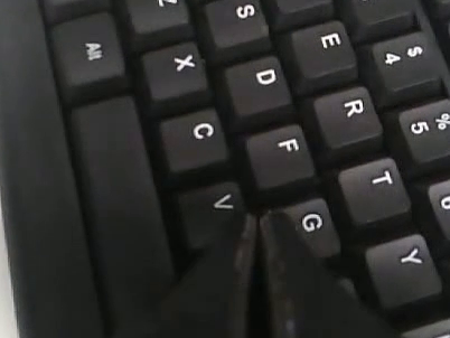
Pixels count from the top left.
What up/down adjustment of the end effector, in its own frame, centers it on the keyboard seen at (x=217, y=54)? I need it in centimeters. Format: JSON Count down as positive.

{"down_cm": -4.2}

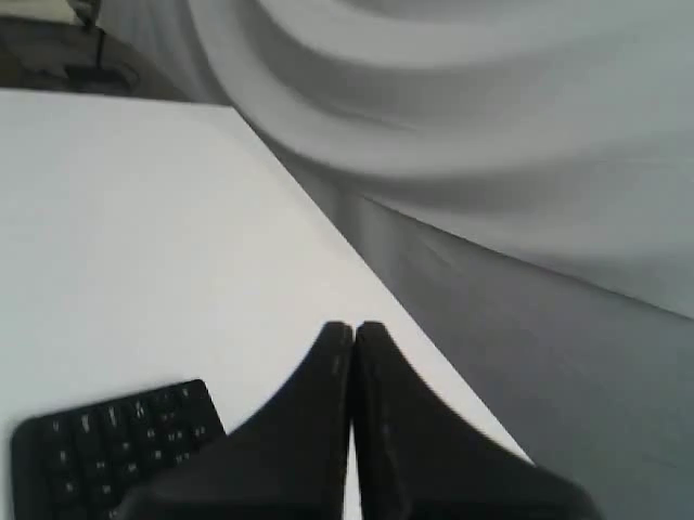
What up/down adjustment of the end effector, in its own frame, centers it on the keyboard seen at (x=80, y=457)? I need it in centimeters. Format: JSON Count down as positive.

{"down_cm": 20.4}

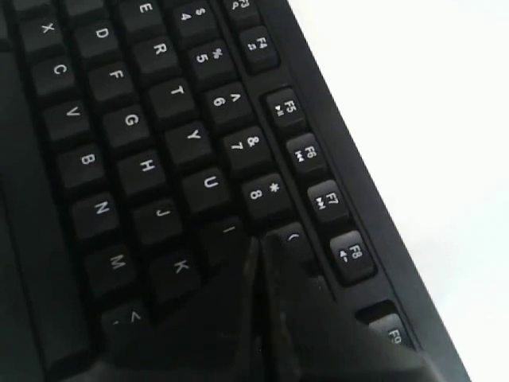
What up/down adjustment of the end effector, in its own frame, centers it on the keyboard seen at (x=176, y=131)? I need it in centimeters. Format: JSON Positive means down.

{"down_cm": -3.9}

